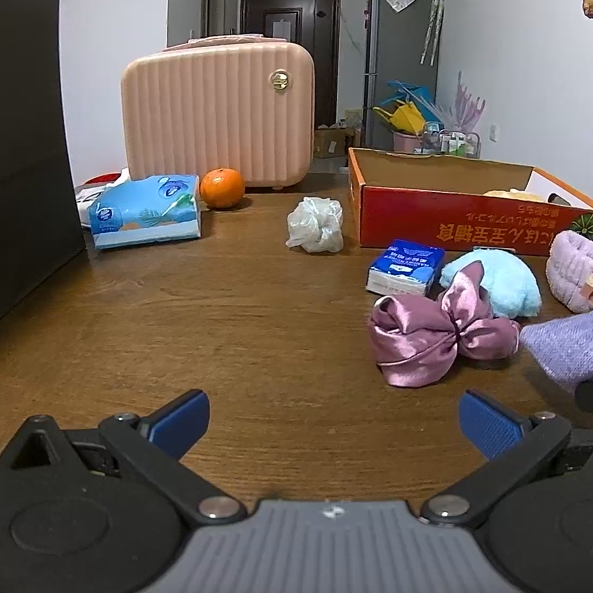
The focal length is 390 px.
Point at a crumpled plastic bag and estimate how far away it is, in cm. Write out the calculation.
Position in the image: (313, 223)
Edges: (314, 196), (314, 253)
Size in pixels = 253 - 196 = 57 px
Physical size ~ 6.0 cm
Distance from the camera = focal length * physical size / size in pixels = 390 * 6.0 / 57 = 41.1 cm
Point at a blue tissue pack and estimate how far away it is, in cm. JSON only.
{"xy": [146, 213], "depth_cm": 40.2}
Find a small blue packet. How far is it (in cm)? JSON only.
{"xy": [405, 264], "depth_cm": 34.6}
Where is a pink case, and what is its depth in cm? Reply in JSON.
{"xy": [215, 118], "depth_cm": 52.5}
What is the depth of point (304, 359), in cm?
27.4
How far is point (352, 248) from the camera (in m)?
0.430
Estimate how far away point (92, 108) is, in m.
2.274
